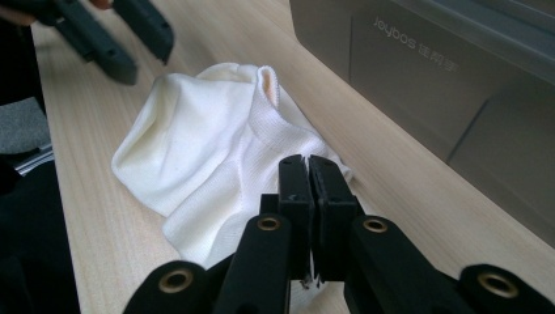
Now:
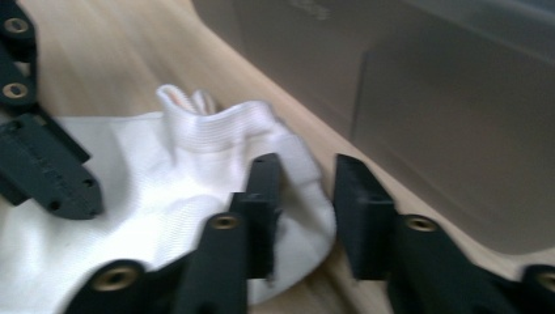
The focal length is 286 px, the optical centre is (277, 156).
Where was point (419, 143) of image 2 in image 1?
[524, 173]
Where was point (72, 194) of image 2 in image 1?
moved
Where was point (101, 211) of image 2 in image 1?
moved
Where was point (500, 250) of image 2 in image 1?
out of view
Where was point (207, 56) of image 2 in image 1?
[308, 76]
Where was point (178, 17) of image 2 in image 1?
[277, 37]
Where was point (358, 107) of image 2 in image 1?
[464, 138]
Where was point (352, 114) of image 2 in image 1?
[456, 141]
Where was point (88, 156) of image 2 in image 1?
moved
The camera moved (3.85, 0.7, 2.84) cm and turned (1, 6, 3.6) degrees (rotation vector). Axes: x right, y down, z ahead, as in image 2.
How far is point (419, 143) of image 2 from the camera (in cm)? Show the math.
In image 1: (524, 173)
Lens distortion: small
With the camera's turn undone = (524, 173) rotated by (-1, -6, -3.6) degrees = (477, 163)
Disparity in x = 477 - 419 = 58 px
Pixels from centre = 477 - 277 = 200 px
Depth = (focal length * move right - pixels from centre * move ahead) / disparity = (286 * 3.85 - 200 * 2.84) / 58 = (1101.1 - 568) / 58 = 533.1 / 58 = 9.2 cm
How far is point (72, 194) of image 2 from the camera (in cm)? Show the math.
In image 1: it moved, so can't triangulate
Depth ~ 9.6 cm
